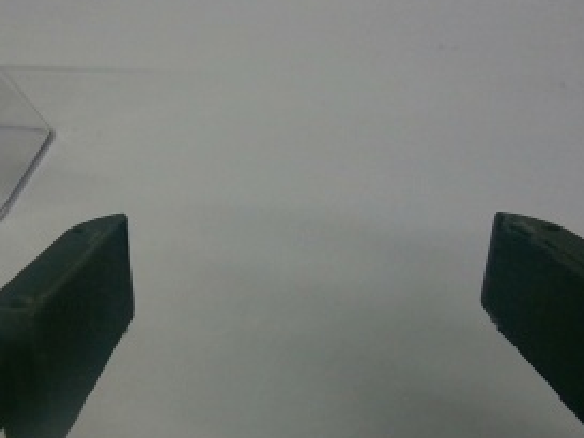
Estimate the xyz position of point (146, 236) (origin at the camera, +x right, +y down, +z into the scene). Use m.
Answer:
(-0.058, 0.007, 0.182)

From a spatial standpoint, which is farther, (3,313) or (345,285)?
(345,285)

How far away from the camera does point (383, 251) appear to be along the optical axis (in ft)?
0.534

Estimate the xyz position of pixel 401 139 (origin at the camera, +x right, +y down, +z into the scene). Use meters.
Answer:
(0.043, -0.031, 0.187)

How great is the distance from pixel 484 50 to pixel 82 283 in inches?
7.70

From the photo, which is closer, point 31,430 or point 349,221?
point 31,430

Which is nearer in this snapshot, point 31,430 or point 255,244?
point 31,430

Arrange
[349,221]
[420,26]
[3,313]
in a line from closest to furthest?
[3,313]
[349,221]
[420,26]

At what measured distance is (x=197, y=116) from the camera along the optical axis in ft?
0.697

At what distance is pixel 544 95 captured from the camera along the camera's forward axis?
0.615 feet

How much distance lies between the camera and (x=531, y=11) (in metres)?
0.213

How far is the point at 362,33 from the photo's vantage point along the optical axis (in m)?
0.225

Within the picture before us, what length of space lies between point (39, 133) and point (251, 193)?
0.390 feet

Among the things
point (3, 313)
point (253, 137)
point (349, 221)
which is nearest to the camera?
point (3, 313)

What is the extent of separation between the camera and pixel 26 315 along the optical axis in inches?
2.40

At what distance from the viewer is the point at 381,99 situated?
0.200m

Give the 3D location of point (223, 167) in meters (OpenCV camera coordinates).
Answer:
(-0.029, -0.022, 0.194)

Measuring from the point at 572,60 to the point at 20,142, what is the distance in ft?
0.824

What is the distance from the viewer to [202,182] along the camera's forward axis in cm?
19.2

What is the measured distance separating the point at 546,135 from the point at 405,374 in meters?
0.105

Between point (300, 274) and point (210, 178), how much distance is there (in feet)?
0.194

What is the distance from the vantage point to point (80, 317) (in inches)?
2.92

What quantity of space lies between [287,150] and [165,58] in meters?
0.098
